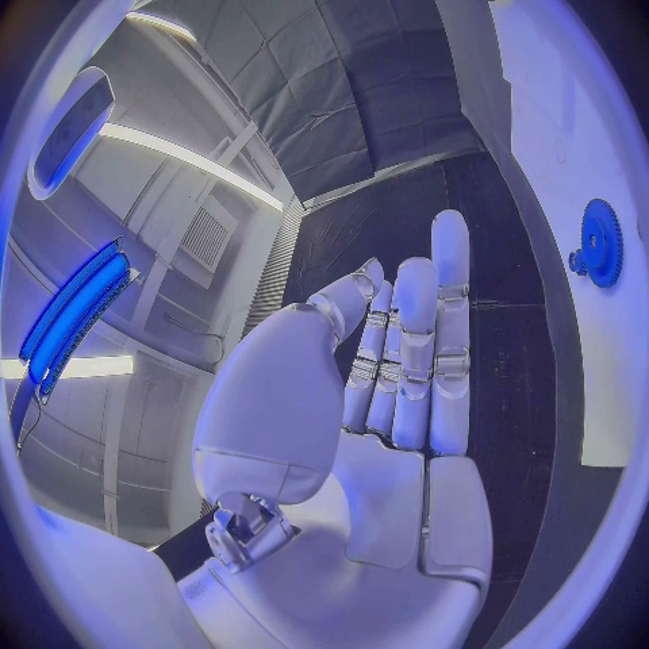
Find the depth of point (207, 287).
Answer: 1.54 m.
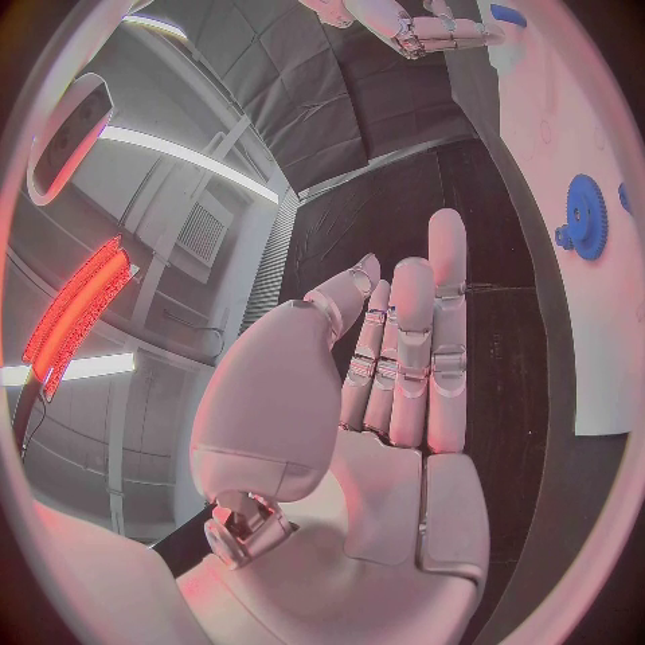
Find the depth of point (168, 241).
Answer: 1.09 m.
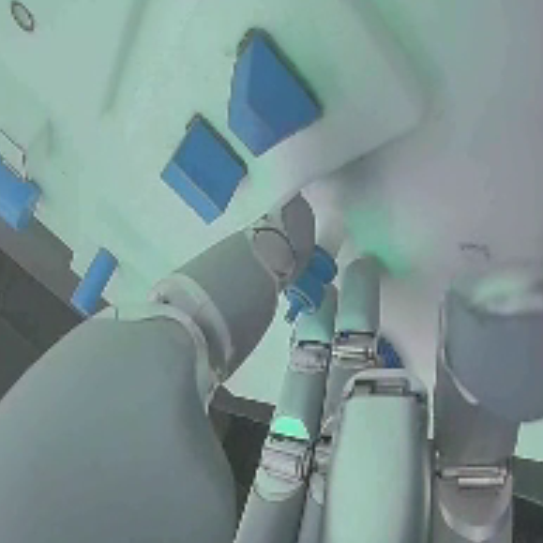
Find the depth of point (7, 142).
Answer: 0.17 m.
